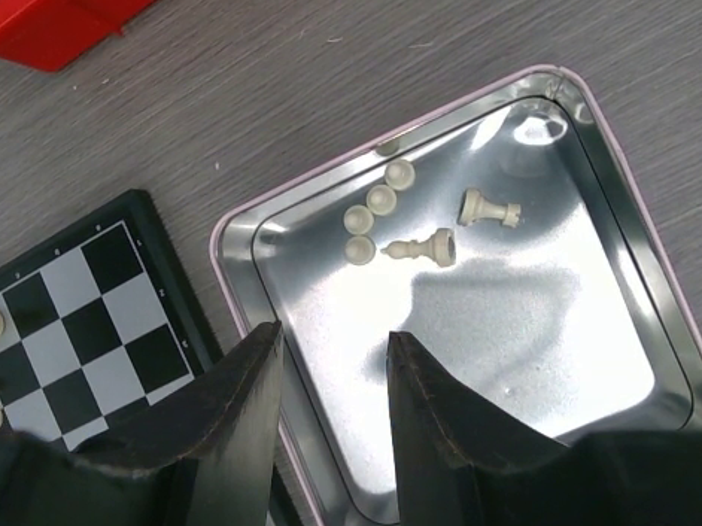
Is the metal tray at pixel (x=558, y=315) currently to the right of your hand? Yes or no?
yes

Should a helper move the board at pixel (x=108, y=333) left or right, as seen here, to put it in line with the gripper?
right

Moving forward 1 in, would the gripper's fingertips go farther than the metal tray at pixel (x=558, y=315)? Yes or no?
no

